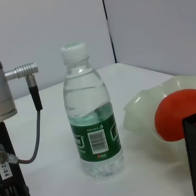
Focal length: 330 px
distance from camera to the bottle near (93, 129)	41.2 cm
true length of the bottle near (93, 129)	17.8 cm
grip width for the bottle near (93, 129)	5.9 cm
